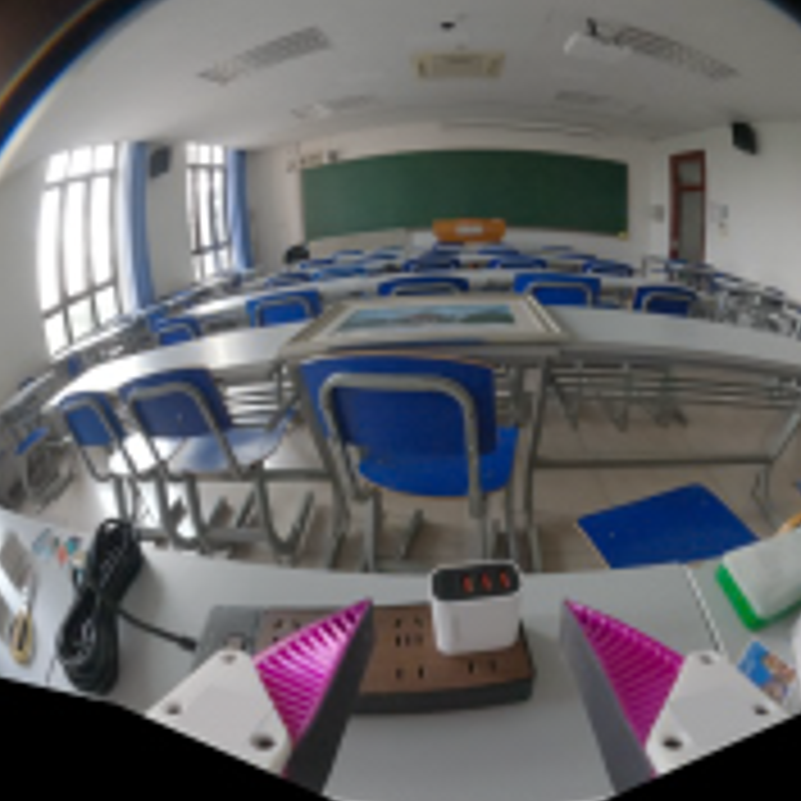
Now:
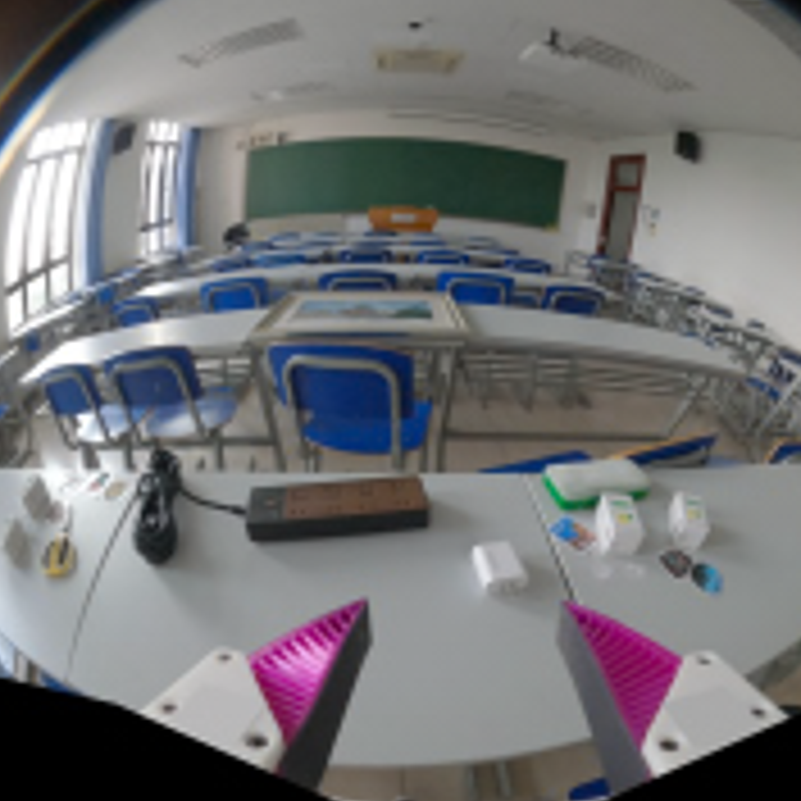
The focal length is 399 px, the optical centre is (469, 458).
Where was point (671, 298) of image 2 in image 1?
[753, 299]
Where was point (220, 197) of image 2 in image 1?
[277, 219]
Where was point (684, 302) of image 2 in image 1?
[767, 303]
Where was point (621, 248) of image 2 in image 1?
[694, 250]
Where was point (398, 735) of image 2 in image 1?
out of view
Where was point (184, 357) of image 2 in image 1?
[205, 381]
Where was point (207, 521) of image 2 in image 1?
[162, 642]
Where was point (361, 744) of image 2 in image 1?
out of view
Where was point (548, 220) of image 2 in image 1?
[617, 227]
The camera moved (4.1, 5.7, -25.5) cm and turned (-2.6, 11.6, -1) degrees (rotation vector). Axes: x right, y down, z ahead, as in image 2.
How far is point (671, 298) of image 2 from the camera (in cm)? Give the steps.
Match in image 1: (753, 299)
Lens distortion: too large to triangulate
Estimated depth ≈ 385.5 cm
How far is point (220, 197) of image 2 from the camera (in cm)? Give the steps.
Match in image 1: (277, 219)
Lens distortion: too large to triangulate
Estimated depth ≈ 454.4 cm
